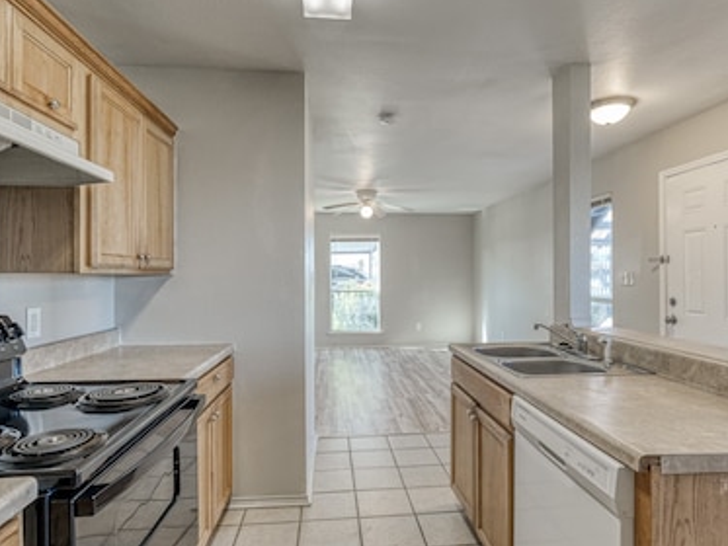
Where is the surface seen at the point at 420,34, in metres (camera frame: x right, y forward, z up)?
(0.27, 2.35, 1.10)

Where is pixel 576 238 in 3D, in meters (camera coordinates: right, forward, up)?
(1.18, 2.74, 0.19)

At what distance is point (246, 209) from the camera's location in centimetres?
280

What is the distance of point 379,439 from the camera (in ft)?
12.8

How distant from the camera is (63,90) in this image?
71.2 inches

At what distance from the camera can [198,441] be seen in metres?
2.08

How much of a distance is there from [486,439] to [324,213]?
6.62 meters

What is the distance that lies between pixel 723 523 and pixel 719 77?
106 inches

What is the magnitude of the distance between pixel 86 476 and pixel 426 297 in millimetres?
7717

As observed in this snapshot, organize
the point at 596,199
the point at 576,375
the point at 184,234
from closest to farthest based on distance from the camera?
the point at 576,375 < the point at 184,234 < the point at 596,199

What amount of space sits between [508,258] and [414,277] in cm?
190

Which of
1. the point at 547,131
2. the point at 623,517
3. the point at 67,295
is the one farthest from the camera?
the point at 547,131

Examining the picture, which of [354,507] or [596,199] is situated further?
[596,199]

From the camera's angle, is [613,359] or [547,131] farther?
[547,131]

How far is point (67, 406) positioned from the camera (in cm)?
160

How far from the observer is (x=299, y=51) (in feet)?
8.34

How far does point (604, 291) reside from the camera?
4.94 meters

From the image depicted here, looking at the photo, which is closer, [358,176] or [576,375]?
[576,375]

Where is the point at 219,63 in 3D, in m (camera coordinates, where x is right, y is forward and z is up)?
(-0.75, 2.71, 1.09)

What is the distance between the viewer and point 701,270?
134 inches

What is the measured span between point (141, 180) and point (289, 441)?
1.53 metres

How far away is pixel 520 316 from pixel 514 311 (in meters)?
0.21

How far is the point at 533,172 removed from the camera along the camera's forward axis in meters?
5.41
